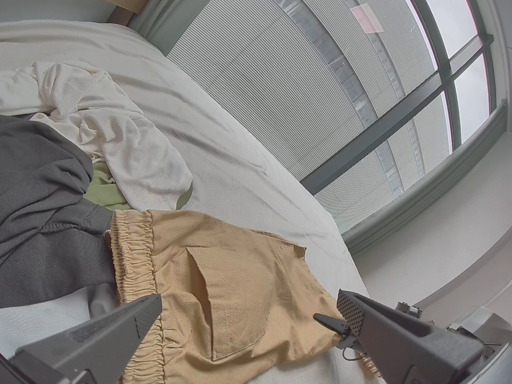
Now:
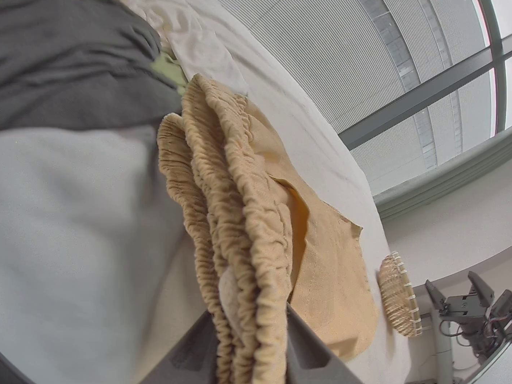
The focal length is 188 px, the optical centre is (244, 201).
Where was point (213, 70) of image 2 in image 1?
[151, 177]
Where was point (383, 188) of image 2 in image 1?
[352, 224]
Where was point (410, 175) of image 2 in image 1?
[378, 206]
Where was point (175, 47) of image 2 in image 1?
[110, 162]
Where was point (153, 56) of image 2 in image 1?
[83, 189]
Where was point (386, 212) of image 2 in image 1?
[356, 246]
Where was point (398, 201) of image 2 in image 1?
[368, 233]
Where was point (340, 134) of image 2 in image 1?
[304, 178]
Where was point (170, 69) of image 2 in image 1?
[104, 191]
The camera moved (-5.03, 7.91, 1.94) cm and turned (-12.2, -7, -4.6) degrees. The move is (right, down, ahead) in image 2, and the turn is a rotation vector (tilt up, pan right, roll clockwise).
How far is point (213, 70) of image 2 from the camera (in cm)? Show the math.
Match in image 1: (151, 177)
Lens distortion: too large to triangulate
Depth by eye ≈ 21.6 cm
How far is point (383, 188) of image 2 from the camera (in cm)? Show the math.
Match in image 1: (352, 224)
Lens distortion: too large to triangulate
Depth by eye ≈ 154.1 cm
